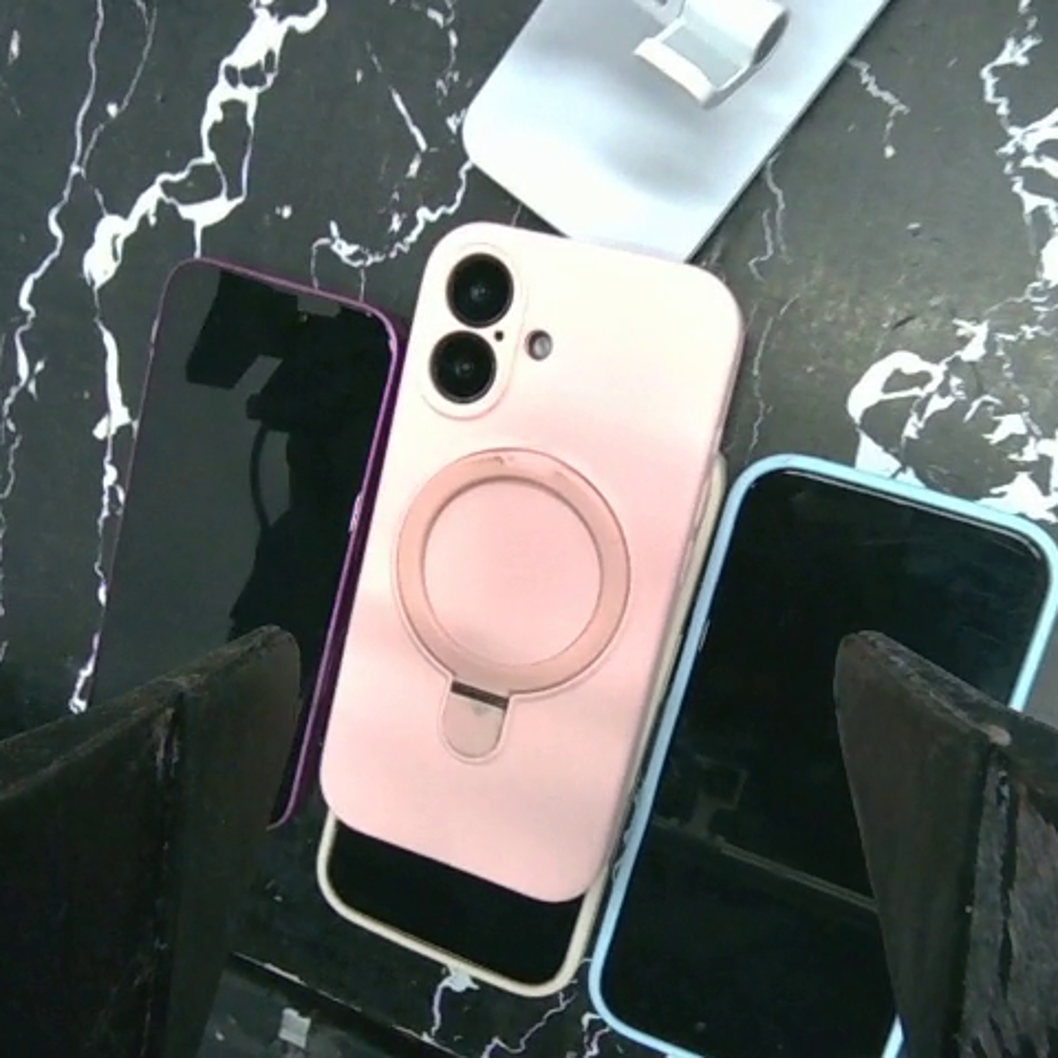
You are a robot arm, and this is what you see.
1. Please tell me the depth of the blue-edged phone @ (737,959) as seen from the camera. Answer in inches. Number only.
9.1
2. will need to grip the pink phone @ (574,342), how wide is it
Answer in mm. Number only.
77
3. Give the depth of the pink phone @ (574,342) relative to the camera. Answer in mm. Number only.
213
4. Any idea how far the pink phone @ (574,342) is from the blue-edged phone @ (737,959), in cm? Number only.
15.3
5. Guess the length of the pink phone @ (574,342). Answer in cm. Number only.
15.0
